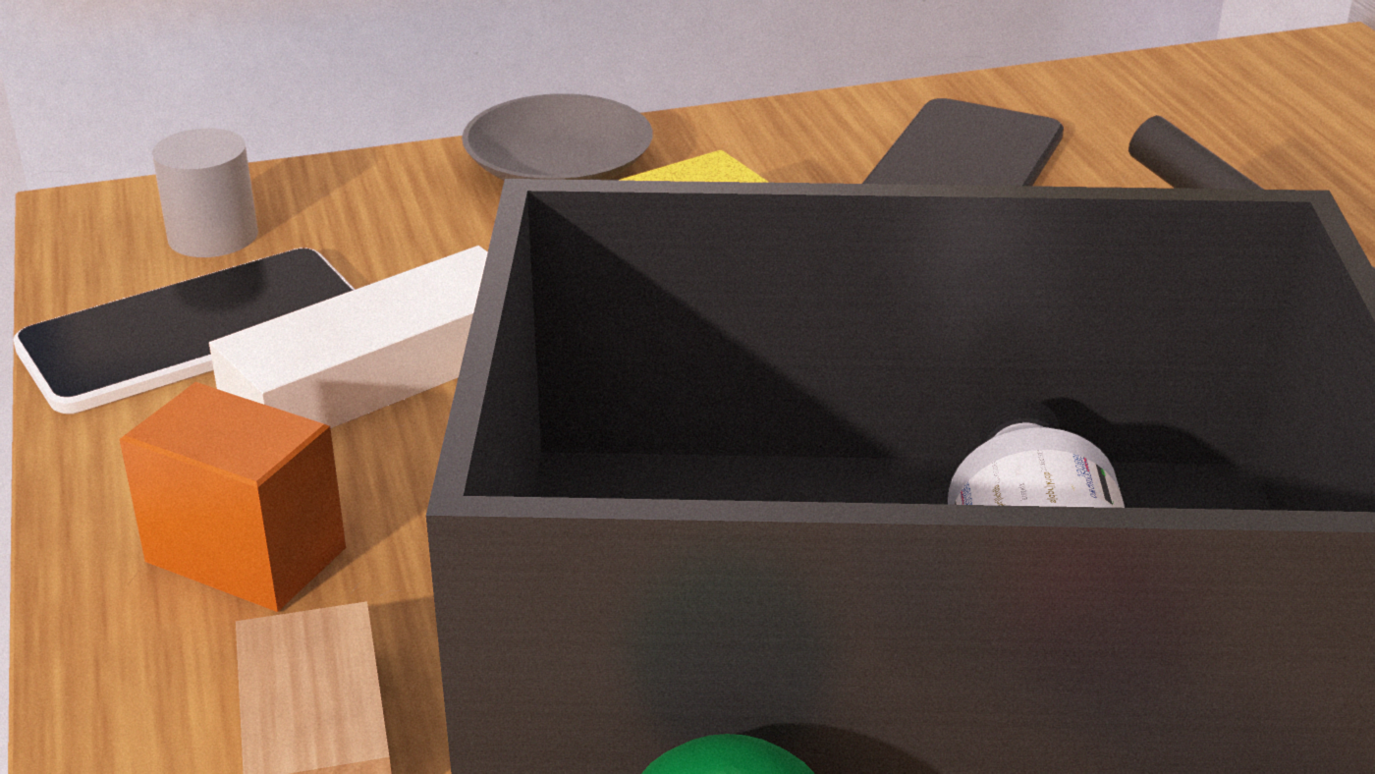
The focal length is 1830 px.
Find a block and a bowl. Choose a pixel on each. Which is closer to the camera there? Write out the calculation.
Block: at (235, 494), depth ≈ 62.9 cm
Bowl: at (557, 138), depth ≈ 95.9 cm
Compare the depths: 62.9 < 95.9
Closer: block
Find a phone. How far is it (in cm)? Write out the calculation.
Location: (166, 329)
Edge pixels: (31, 375), (348, 283)
Apparent size = sqrt((348 - 31)^2 + (375 - 283)^2) = 330 px
Real size ≈ 14.2 cm
Depth = focal length * real size / apparent size = 1830 * 14.2 / 330 = 78.7 cm
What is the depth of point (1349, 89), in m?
1.020
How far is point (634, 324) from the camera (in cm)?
69.5
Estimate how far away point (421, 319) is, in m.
0.762
